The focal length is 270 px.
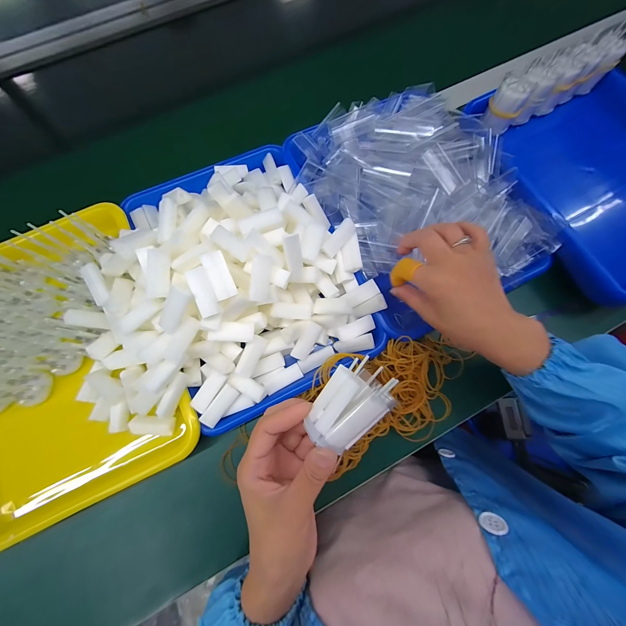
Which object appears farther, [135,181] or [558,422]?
[135,181]

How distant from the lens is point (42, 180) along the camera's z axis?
3.571ft

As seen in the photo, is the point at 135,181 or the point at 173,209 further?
the point at 135,181

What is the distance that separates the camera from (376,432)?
0.299 meters

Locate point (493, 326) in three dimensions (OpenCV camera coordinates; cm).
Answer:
(16.2, 1.2, 24.3)

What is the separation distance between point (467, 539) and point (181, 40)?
1.925m

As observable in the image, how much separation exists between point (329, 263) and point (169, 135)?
1.634m

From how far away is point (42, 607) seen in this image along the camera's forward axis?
0.285 m

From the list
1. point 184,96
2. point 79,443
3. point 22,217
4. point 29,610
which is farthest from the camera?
point 184,96

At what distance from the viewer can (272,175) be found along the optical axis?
1.251 feet

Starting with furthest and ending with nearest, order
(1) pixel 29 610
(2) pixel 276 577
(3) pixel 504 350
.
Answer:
(1) pixel 29 610, (3) pixel 504 350, (2) pixel 276 577

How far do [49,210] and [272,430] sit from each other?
4.914 feet

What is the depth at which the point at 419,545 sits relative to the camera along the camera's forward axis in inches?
8.73

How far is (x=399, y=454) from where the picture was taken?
38.3 cm

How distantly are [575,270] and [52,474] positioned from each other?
0.716 m

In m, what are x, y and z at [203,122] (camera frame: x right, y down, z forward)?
(-0.604, -1.049, 1.495)

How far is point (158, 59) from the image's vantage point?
1199mm

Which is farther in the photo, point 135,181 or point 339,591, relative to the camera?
point 135,181

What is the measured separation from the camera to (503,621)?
0.170 m

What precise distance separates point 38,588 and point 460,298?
20.62 inches

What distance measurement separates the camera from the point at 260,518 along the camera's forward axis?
0.202 meters

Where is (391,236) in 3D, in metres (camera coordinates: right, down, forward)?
(0.096, -0.094, 0.333)

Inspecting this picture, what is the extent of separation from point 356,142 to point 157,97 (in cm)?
146.8
